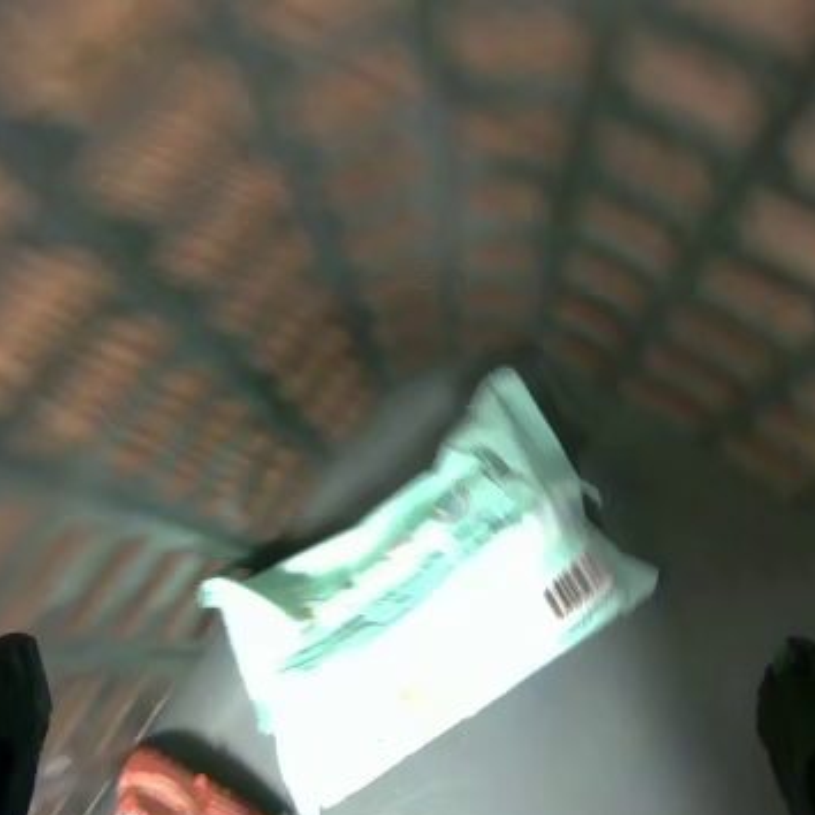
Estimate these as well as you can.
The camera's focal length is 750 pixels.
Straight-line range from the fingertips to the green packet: 15.0cm.
